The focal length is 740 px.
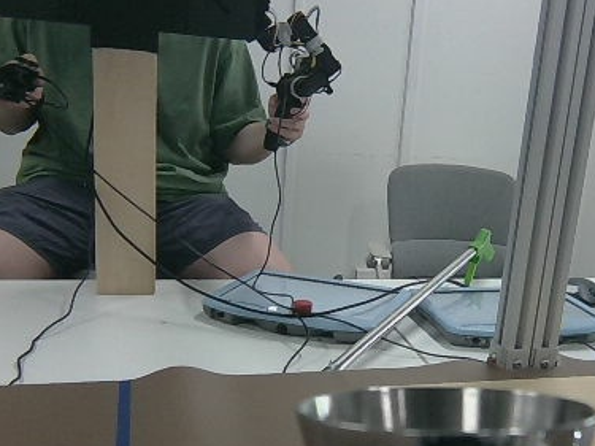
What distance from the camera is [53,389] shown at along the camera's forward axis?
0.653 metres

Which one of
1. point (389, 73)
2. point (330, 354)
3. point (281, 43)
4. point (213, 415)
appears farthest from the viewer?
point (389, 73)

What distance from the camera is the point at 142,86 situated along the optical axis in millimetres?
1215

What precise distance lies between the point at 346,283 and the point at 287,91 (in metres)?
0.372

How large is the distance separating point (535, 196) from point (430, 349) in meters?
0.426

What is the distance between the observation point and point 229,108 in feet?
5.494

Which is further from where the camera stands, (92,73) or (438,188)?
(438,188)

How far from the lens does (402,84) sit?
8.690 ft

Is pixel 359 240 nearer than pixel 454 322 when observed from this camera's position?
No

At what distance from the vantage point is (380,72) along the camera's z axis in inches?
103.48

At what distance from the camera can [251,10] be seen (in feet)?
4.011

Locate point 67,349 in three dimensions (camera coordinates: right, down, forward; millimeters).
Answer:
(-308, 172, 1024)

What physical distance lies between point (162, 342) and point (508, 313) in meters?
0.540

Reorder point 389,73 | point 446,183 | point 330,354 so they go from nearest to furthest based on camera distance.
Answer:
point 330,354
point 446,183
point 389,73

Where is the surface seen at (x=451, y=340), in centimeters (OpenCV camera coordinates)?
(23.4, 17.9, 110.0)

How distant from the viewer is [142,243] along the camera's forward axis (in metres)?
1.258

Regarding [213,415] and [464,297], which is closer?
[213,415]

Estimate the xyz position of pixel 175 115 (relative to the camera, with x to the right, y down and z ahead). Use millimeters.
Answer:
(-256, -227, 1626)

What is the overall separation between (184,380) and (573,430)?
506 millimetres

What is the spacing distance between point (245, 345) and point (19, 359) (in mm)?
291

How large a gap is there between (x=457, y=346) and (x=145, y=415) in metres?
0.600

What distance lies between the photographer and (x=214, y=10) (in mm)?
1209

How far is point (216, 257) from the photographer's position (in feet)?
4.891
